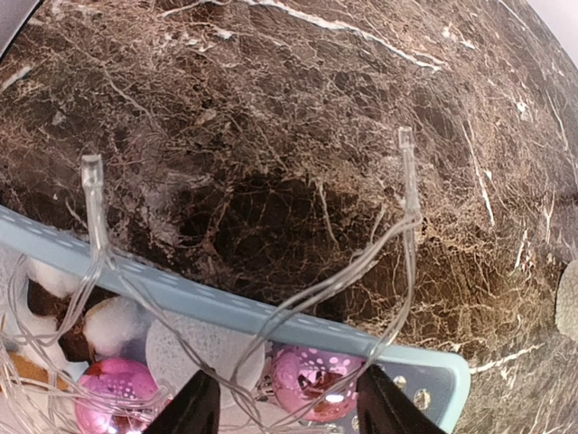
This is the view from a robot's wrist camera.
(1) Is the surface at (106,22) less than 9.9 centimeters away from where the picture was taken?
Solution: No.
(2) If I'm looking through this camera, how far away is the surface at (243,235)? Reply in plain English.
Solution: It's 15.7 centimeters away.
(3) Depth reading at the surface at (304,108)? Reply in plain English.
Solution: Roughly 16.9 centimeters.
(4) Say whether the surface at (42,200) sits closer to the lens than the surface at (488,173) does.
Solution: Yes.
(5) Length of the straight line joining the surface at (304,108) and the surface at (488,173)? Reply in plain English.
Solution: Close to 16.3 centimeters.
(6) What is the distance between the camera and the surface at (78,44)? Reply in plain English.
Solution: 13.4 centimeters or so.
